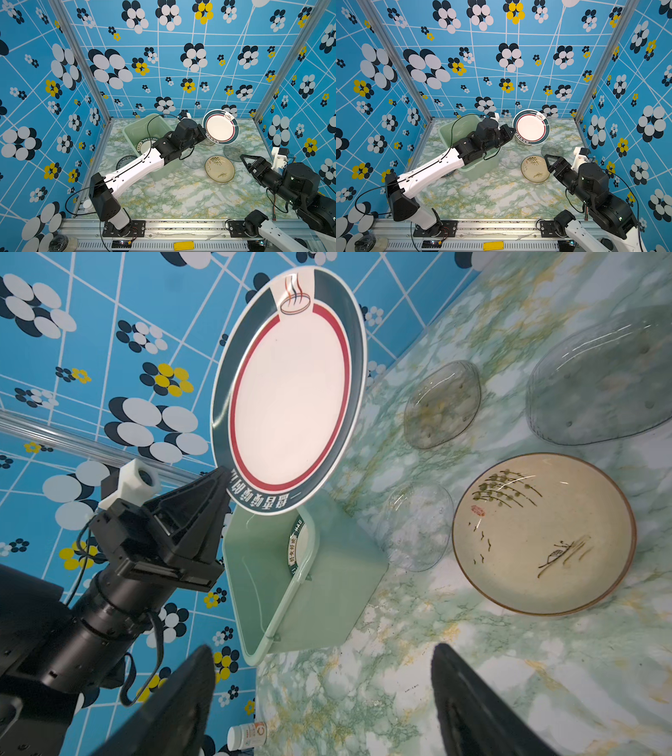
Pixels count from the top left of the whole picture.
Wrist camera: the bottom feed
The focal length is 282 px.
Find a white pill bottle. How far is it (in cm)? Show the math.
Position in the image: (245, 736)
Endpoints: (227, 741), (267, 732)
Apparent size = sqrt((267 - 227)^2 + (741 - 732)^2) = 41 px
True size: about 9.4 cm
Distance = focal length * true size / apparent size = 282 * 9.4 / 41 = 64.7 cm
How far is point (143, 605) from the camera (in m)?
0.237
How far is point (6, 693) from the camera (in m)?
0.206
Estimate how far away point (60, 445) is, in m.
0.782
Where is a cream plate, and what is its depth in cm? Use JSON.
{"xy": [542, 532], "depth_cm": 33.7}
